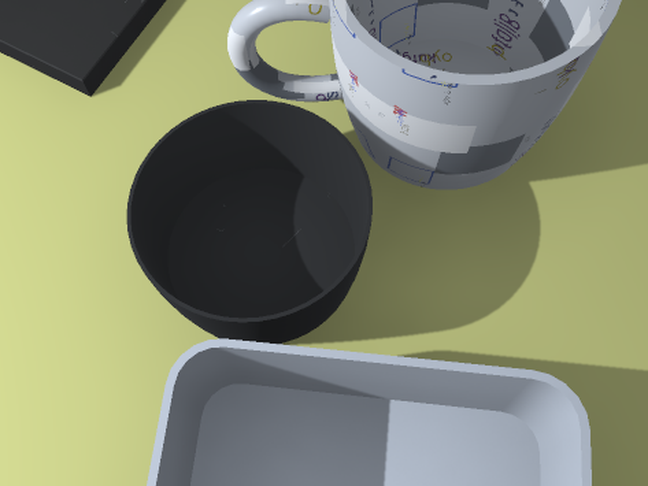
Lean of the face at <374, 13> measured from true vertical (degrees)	8
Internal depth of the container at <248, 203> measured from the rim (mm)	39
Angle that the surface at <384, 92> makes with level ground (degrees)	88
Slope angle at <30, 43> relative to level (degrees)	0
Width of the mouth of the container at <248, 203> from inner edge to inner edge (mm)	78
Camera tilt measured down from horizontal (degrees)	66
